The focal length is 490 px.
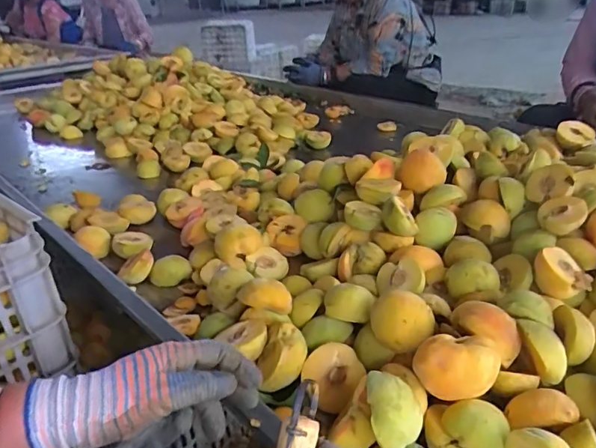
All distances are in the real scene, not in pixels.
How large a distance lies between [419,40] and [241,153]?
105.6 cm

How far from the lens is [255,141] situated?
1.242m

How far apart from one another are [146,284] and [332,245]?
0.941ft

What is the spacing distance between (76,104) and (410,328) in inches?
54.20

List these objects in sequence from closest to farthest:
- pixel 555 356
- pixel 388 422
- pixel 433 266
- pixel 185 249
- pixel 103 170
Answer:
pixel 388 422 → pixel 555 356 → pixel 433 266 → pixel 185 249 → pixel 103 170

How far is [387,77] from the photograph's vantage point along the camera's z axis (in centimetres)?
186.6

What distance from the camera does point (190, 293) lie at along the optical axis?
2.339 feet

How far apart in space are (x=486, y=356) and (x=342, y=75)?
5.024ft

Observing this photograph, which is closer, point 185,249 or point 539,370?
point 539,370

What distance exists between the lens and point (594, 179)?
65.2cm

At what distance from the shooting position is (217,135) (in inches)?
51.84

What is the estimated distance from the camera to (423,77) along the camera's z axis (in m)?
1.910

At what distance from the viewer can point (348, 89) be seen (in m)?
1.826

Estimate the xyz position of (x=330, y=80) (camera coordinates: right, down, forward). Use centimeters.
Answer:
(12.4, -52.7, 181.1)

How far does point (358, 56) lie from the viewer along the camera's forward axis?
177.3 centimetres

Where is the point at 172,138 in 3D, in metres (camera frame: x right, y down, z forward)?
(-0.324, -0.219, 1.296)

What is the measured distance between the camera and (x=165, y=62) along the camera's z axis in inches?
58.74

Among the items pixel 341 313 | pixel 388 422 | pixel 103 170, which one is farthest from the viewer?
pixel 103 170

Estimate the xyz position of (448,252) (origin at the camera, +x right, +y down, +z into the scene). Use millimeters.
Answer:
(208, 40, 660)

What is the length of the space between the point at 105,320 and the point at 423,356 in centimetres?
69.2

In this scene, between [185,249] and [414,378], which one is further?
[185,249]

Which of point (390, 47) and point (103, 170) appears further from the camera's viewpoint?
point (390, 47)

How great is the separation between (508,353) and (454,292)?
0.454 ft
